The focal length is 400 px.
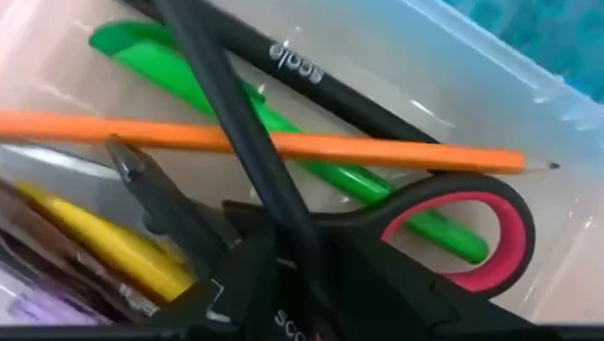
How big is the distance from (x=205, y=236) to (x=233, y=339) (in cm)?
6.2

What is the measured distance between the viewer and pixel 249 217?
11.8 cm

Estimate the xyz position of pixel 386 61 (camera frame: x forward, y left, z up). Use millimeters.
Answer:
(153, -32, 41)

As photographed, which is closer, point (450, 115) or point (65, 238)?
point (65, 238)

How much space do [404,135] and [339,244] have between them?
0.150 ft

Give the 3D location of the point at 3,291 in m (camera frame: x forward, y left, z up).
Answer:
(0.132, 0.106, -0.043)

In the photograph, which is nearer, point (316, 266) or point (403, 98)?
point (316, 266)

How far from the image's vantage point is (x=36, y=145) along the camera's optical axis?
0.12m

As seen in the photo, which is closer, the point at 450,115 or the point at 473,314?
the point at 473,314

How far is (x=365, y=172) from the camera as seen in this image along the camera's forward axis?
131 mm

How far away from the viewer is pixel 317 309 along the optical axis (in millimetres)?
103

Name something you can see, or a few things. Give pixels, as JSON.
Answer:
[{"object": "dark pen", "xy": [299, 64]}]

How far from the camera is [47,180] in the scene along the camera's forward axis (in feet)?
0.39

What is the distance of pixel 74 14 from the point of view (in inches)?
5.63

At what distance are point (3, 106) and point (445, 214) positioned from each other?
167 millimetres

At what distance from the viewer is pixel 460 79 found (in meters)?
0.15

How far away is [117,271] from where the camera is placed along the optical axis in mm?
111

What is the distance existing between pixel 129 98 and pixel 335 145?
0.262 ft
